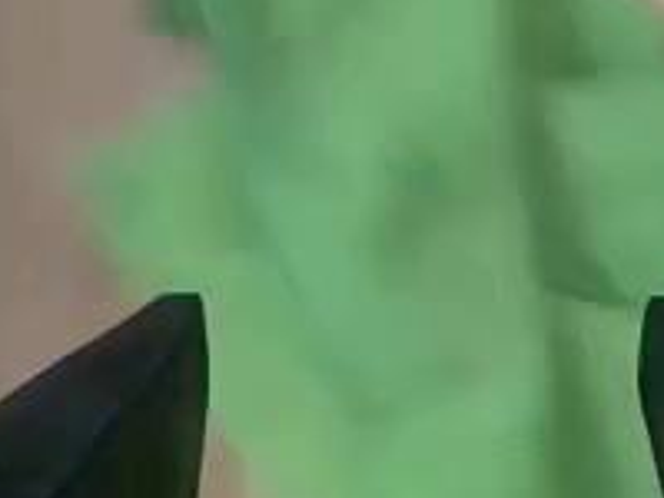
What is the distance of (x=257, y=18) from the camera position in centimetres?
23.7

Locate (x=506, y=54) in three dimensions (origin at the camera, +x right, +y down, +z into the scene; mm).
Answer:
(38, -43, 235)

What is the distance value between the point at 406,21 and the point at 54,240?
9.3cm

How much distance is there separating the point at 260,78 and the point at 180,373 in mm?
155

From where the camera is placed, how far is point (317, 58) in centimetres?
23.8

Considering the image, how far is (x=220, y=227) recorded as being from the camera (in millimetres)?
231

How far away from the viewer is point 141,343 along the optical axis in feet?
0.30

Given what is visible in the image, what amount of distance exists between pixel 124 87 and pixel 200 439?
159mm

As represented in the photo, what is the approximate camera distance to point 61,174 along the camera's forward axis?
0.805 feet

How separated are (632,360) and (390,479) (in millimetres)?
61

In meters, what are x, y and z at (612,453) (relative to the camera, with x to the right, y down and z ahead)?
(0.060, 0.043, 0.234)

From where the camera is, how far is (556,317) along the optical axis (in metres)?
0.23

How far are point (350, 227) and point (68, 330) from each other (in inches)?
2.69

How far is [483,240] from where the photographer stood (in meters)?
0.23

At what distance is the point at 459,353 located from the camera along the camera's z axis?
22.3 centimetres

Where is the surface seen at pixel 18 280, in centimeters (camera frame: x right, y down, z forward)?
(-7.0, 0.7, 24.3)

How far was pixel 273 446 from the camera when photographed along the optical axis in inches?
8.94

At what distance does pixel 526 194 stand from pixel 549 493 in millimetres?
62
